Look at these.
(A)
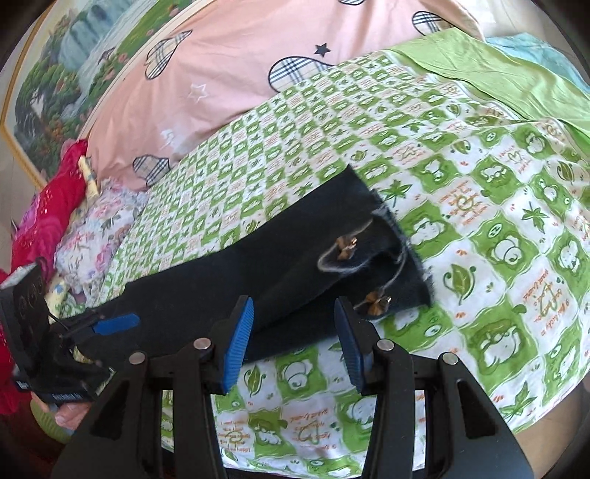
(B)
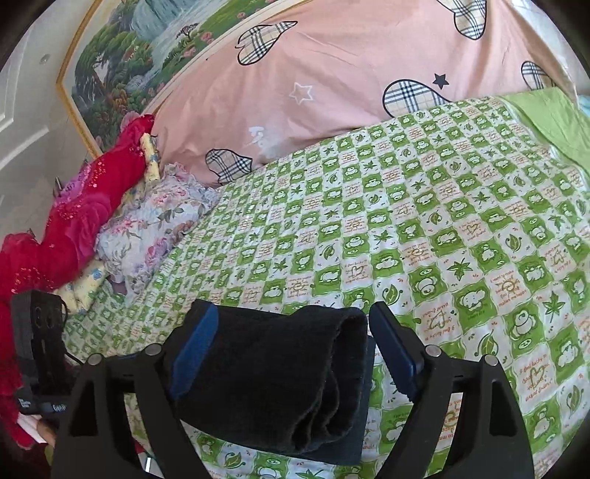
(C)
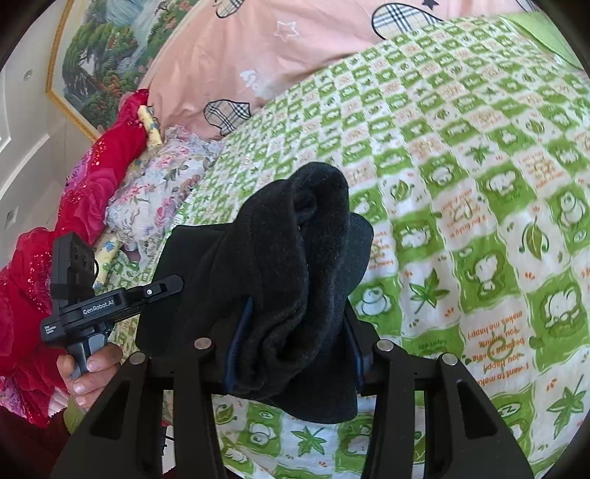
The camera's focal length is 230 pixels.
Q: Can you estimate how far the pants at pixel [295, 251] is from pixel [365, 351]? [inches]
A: 2.0 inches.
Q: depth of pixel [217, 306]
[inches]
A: 5.0 inches.
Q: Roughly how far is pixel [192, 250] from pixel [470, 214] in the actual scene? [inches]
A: 9.7 inches.
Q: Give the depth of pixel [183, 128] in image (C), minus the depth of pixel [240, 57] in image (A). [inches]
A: 8.7 inches.
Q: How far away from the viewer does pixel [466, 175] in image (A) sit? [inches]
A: 5.4 inches.
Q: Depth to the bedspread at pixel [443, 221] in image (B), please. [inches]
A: 9.9 inches.
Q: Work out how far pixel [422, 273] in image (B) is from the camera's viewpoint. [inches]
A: 8.6 inches.
